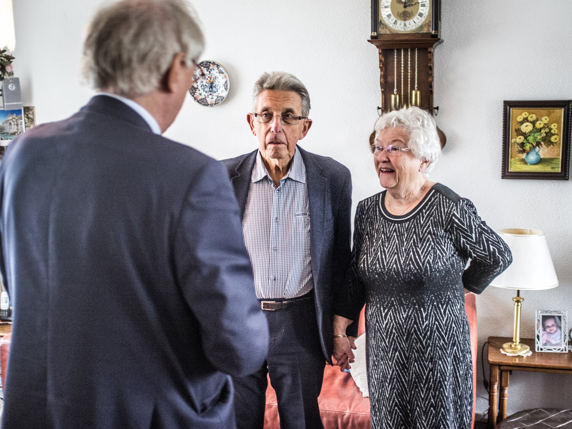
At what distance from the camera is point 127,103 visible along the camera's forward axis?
2.59 ft

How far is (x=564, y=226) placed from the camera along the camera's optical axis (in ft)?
8.21

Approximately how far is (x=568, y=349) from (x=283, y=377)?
1.56m

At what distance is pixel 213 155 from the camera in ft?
9.56

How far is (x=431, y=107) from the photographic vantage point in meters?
2.54

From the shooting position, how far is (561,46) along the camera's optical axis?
2.39 meters

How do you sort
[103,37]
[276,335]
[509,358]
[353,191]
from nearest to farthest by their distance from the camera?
[103,37] → [276,335] → [509,358] → [353,191]

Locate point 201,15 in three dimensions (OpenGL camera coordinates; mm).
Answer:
(-463, 1098, -2855)

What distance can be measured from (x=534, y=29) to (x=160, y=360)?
239 cm

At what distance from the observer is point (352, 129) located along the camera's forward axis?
2723mm

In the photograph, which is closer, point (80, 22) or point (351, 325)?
point (351, 325)

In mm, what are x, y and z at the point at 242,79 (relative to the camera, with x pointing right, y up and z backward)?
(-239, 745, -2837)

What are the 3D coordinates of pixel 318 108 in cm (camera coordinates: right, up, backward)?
(18, 57, -276)

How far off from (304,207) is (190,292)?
2.89 ft

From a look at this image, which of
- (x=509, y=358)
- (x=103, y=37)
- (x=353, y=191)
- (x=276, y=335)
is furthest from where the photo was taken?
(x=353, y=191)

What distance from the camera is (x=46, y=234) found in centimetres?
80

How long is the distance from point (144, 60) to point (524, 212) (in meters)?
2.30

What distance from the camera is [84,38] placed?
0.78 m

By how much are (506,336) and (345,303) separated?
1315 millimetres

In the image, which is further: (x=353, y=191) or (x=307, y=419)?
(x=353, y=191)

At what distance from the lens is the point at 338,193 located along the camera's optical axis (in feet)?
5.78

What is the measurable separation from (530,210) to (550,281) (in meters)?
0.43
